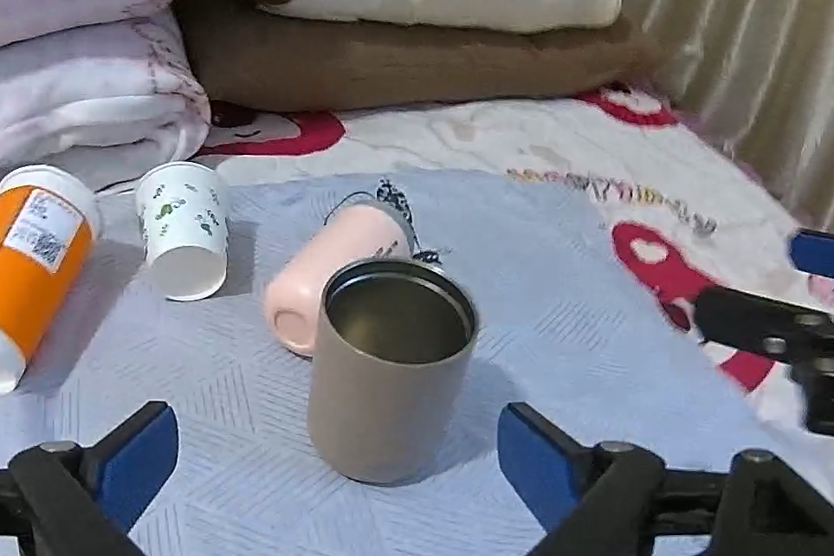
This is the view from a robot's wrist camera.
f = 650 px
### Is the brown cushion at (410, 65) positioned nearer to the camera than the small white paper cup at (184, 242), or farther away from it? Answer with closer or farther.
farther

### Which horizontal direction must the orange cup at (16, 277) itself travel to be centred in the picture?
right

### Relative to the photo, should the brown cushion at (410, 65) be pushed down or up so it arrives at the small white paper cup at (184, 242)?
down

